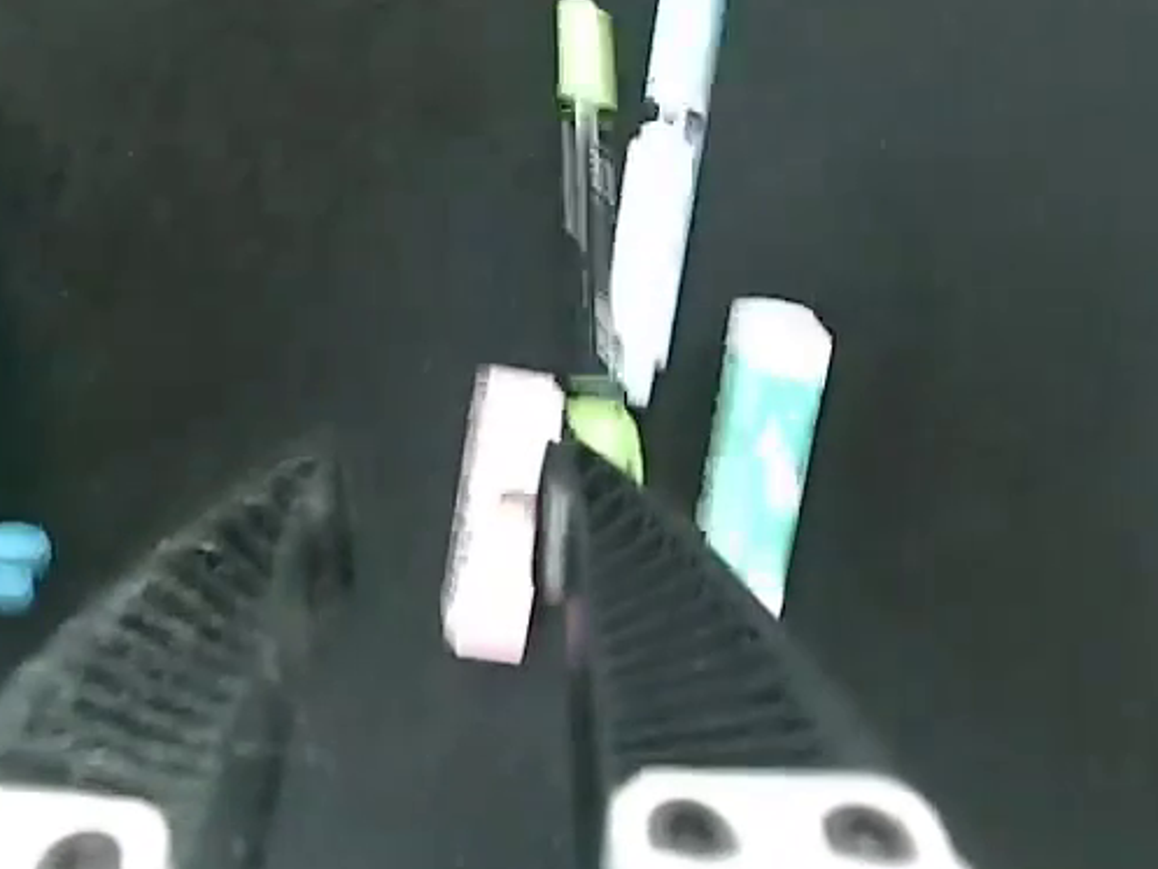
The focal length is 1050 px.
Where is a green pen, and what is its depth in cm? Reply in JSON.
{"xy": [588, 136], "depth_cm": 26.6}
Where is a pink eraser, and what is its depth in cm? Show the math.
Position in the image: (495, 509)
Edges: (476, 660), (524, 368)
Size in the image = √((524 − 476)² + (660 − 368)²) = 296 px
Actual size ≈ 6.9 cm
Distance from the camera = focal length × actual size / size in the image = 1050 × 6.9 / 296 = 24.5 cm
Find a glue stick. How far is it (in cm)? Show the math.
Position in the image: (756, 436)
Edges: (710, 444), (808, 463)
Size in the image = √((808 − 710)² + (463 − 444)²) = 100 px
Actual size ≈ 2.3 cm
Distance from the camera = focal length × actual size / size in the image = 1050 × 2.3 / 100 = 24.1 cm
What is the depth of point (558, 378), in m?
0.257
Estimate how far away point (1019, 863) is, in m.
0.257
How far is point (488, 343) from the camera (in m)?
0.256
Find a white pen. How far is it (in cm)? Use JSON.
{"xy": [665, 161], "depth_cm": 26.3}
